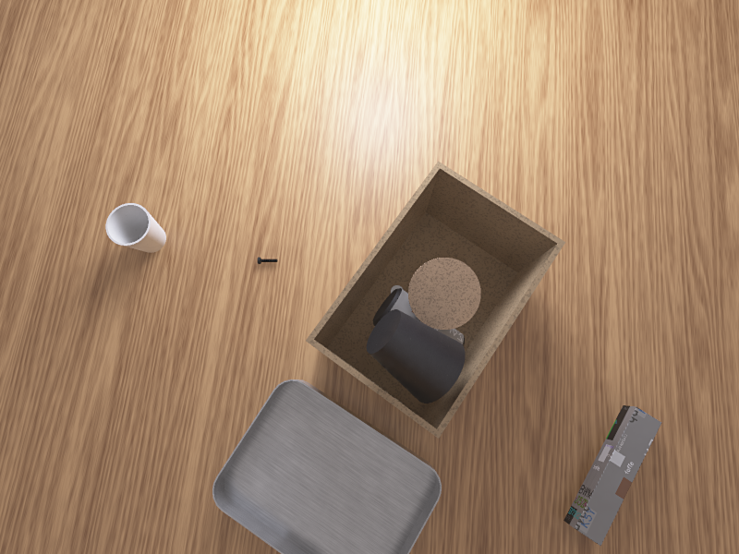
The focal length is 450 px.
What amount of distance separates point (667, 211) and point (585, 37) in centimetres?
36.6

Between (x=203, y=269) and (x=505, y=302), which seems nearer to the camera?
(x=505, y=302)

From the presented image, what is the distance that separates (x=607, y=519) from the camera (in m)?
0.64

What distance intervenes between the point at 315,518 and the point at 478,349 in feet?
1.15

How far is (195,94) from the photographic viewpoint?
0.84 meters

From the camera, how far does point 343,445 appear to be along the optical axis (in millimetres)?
697

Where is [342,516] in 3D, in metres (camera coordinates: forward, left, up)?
(0.675, 0.041, -0.358)

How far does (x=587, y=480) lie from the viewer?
67.6 centimetres

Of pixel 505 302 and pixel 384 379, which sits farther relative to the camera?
pixel 384 379

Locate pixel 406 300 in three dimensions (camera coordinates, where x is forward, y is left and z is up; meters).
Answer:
(0.627, -0.052, -0.033)

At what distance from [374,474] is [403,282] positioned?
30.2cm

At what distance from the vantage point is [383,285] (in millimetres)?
751

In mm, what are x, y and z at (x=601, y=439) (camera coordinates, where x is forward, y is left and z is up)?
(699, -359, -251)

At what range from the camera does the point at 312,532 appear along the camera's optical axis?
0.67 metres

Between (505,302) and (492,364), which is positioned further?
(492,364)

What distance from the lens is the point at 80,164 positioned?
806 millimetres

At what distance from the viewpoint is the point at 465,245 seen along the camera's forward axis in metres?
0.77

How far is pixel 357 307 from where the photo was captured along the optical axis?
0.74 meters

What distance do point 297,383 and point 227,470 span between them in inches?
6.44

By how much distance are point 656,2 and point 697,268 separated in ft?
1.73

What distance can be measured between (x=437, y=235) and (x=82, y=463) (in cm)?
66.6
